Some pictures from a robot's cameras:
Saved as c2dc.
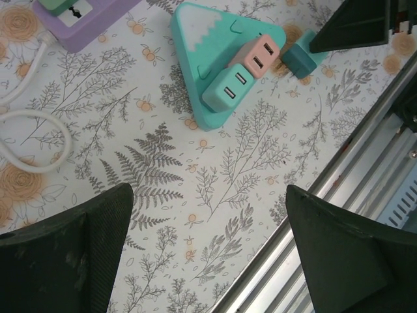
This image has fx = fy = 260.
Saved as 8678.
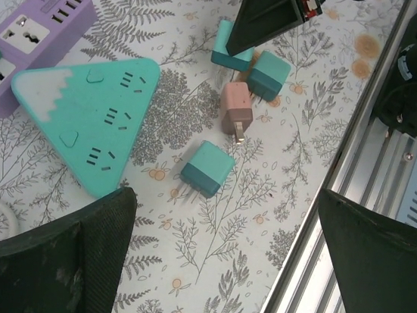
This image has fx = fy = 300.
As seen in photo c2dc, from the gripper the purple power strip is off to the left.
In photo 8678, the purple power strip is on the left.
